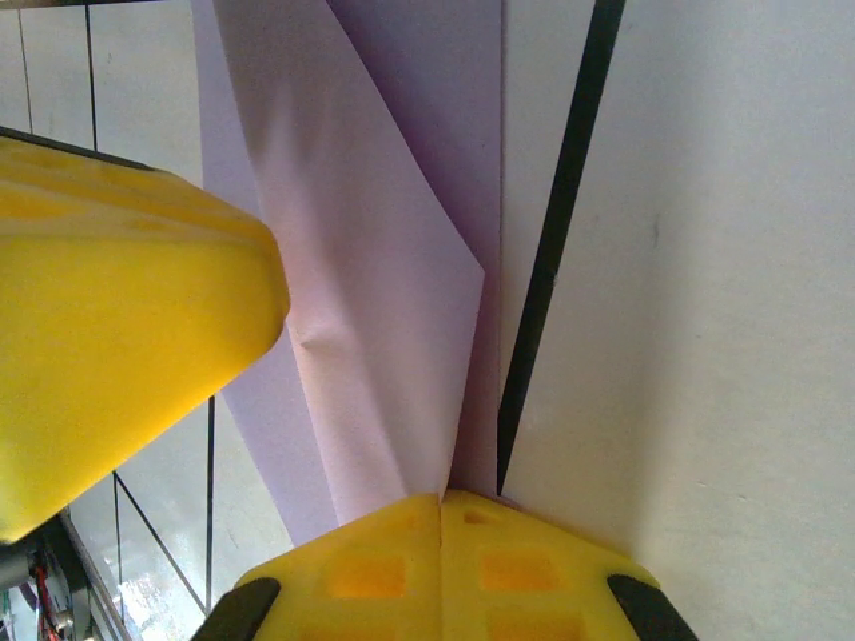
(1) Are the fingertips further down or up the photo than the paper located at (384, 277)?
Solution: The fingertips are further down in the photo.
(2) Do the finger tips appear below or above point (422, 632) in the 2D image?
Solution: The finger tips appear above point (422, 632) in the 2D image.
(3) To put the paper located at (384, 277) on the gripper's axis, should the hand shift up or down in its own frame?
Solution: Move the gripper up.
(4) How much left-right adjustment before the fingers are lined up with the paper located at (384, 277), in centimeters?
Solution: 1.0 cm left, approximately.
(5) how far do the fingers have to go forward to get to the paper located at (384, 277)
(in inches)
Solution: I'd say 0.9 in.
